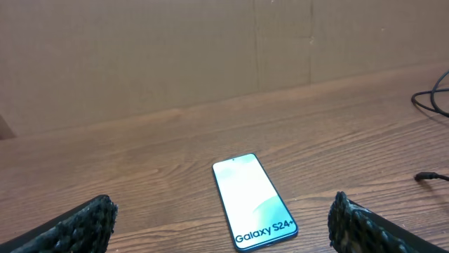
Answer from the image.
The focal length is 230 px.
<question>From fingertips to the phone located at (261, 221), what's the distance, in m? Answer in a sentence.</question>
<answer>The gap is 0.202 metres.</answer>
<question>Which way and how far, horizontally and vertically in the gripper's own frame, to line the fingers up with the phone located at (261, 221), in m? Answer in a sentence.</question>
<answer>Go 0.045 metres to the right and 0.151 metres down.</answer>
